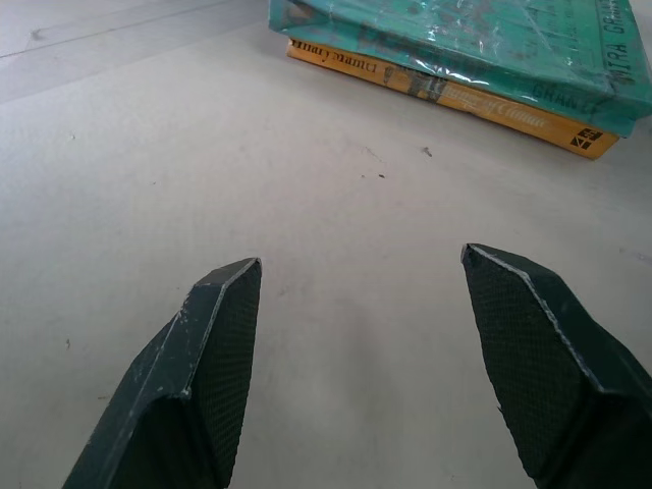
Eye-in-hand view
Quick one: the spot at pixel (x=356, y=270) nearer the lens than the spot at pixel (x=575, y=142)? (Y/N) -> Y
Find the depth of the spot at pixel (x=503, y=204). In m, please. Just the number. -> 0.22
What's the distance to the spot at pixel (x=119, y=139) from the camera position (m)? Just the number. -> 0.20
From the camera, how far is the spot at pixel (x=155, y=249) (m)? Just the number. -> 0.16
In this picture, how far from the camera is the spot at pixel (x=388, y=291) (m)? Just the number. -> 0.17
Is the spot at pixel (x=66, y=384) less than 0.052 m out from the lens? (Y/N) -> N
